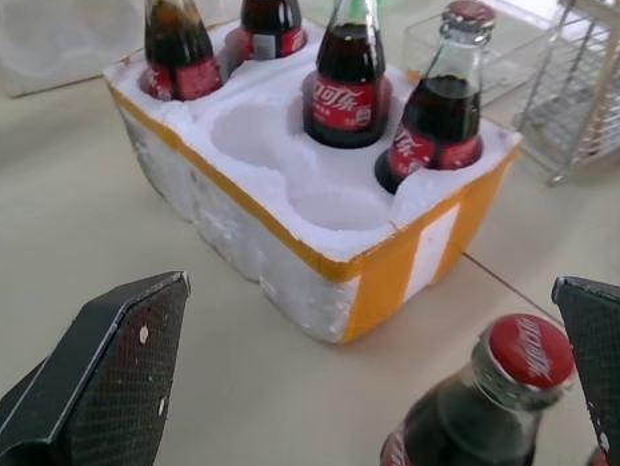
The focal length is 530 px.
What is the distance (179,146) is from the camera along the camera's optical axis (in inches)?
13.63

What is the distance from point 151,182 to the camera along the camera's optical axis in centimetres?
42.8

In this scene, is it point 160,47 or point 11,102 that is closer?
point 160,47

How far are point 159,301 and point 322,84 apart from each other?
0.986 ft

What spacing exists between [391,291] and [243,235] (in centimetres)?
9.9

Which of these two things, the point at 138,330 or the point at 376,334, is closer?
the point at 138,330

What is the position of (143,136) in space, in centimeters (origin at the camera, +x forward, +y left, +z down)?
(38.5, 12.2, -7.0)

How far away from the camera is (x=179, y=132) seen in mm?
342

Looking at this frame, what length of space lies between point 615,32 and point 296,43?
0.756ft

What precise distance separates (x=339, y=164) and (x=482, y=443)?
23.1cm

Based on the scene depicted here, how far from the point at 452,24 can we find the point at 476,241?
0.592 feet

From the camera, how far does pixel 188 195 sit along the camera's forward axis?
376 millimetres

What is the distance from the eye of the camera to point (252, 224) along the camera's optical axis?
0.316 m

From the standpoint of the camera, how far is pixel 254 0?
39.6cm

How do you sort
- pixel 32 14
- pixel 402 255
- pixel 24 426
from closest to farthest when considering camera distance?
1. pixel 24 426
2. pixel 402 255
3. pixel 32 14

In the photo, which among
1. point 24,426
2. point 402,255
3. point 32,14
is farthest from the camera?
point 32,14

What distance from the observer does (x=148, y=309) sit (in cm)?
8.0

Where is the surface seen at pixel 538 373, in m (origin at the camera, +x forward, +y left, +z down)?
(0.152, -0.066, 0.041)

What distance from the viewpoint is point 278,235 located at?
0.956ft

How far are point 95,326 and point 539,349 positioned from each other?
13.1 cm

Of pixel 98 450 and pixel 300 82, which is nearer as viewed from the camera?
pixel 98 450

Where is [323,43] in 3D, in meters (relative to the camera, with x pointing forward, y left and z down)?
(0.356, -0.009, -0.125)

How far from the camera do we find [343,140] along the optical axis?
0.375 m
